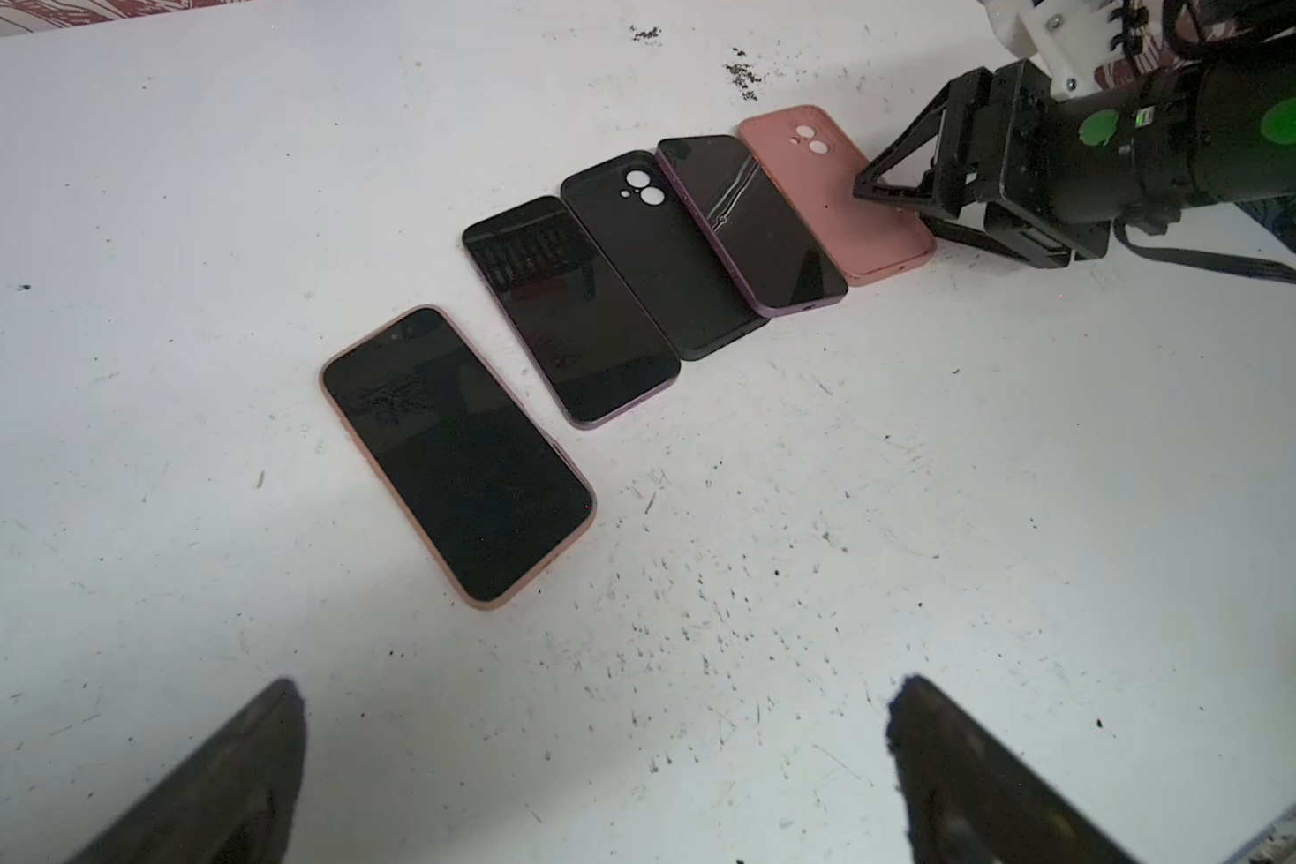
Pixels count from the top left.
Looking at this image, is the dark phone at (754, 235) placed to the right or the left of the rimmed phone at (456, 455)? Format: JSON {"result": "right"}
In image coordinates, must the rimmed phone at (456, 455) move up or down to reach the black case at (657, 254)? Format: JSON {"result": "up"}
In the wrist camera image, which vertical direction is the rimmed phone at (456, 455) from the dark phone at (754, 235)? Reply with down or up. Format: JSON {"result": "down"}
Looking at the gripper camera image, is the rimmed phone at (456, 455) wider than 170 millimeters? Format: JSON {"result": false}
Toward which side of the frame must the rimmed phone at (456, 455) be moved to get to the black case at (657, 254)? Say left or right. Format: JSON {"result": "right"}
